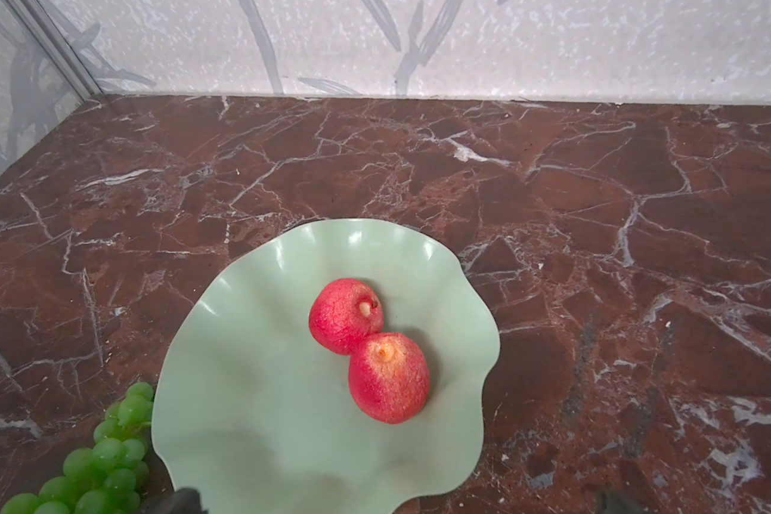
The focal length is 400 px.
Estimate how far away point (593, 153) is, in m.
0.424
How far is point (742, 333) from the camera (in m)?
0.294
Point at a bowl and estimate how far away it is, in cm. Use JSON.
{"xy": [302, 474], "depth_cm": 27.8}
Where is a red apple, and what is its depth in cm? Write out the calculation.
Pixel: (390, 380)
Endpoints: (348, 378), (429, 378)
Span in the image = 429 − 348 = 81 px
Physical span ≈ 5.4 cm
Depth = focal length × physical span / span in the image = 400 × 5.4 / 81 = 26.7 cm
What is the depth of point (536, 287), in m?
0.343
